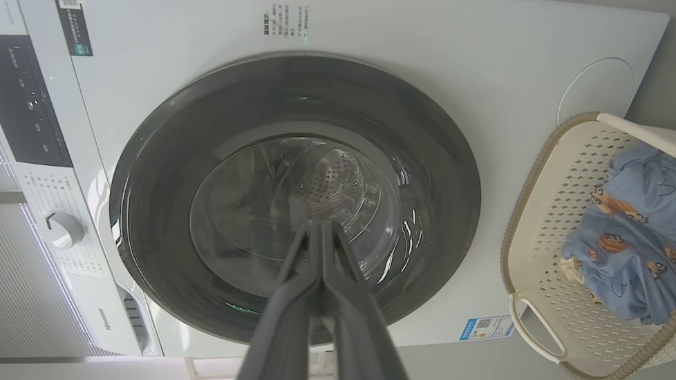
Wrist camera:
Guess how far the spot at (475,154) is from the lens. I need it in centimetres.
about 47.4 centimetres
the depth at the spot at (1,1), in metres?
about 0.305 metres
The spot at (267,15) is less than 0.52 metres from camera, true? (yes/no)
yes
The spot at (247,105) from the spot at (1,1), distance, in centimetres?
about 26.5 centimetres
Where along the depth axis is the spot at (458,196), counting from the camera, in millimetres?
about 450 millimetres
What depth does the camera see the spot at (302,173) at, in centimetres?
about 48.3 centimetres
